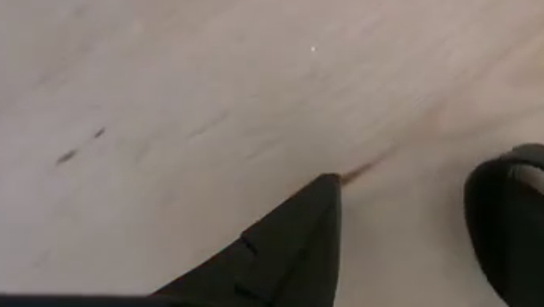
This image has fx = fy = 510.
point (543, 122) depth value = 11 centimetres.
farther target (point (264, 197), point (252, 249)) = Point (264, 197).
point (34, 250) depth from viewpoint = 10 centimetres.
